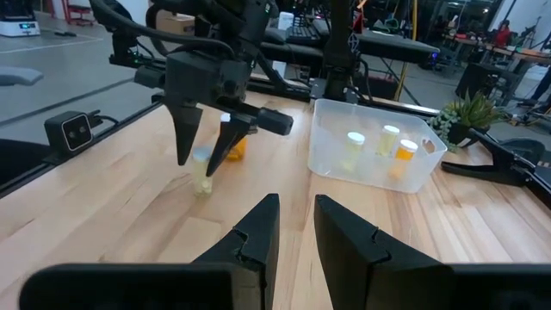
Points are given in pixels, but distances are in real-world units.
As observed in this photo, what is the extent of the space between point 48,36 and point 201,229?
5.159 metres

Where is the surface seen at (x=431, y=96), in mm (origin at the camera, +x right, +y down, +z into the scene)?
(1965, -757, 3458)

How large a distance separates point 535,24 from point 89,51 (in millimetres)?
5792

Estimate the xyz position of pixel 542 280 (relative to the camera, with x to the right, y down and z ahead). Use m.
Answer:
(0.034, 0.016, 0.035)

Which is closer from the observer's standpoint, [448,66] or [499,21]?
[499,21]

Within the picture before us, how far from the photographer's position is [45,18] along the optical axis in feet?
14.895

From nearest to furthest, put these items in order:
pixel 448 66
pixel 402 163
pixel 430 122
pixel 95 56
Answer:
1. pixel 402 163
2. pixel 430 122
3. pixel 95 56
4. pixel 448 66

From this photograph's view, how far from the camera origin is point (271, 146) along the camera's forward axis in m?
0.497

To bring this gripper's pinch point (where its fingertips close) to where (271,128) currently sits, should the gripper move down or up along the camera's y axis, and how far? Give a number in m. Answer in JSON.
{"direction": "up", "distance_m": 0.047}

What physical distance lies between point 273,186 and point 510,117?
415.3cm

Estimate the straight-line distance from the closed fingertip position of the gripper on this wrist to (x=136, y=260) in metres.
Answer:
0.226

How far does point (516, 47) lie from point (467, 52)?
2.608 ft

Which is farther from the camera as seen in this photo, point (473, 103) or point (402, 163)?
point (473, 103)

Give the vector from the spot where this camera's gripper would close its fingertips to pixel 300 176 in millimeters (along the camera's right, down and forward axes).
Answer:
(30, 13, 319)

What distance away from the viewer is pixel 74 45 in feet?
12.355

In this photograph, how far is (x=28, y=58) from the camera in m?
3.076

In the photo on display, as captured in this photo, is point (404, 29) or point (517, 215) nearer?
point (517, 215)

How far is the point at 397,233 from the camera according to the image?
34.9 centimetres

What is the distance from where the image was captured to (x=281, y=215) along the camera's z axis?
34.8cm

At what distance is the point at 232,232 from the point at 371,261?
0.115 ft

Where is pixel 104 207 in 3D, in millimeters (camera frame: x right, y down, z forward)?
(-194, 58, 315)

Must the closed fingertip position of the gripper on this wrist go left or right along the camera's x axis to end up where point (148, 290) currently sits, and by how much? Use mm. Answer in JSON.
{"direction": "left", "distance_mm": 27}

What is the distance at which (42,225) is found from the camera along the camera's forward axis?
0.282 meters

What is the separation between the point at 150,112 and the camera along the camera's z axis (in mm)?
546

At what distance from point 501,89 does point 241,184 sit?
4.332m

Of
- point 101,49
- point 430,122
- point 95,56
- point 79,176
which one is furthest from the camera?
point 101,49

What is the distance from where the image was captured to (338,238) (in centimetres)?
8.1
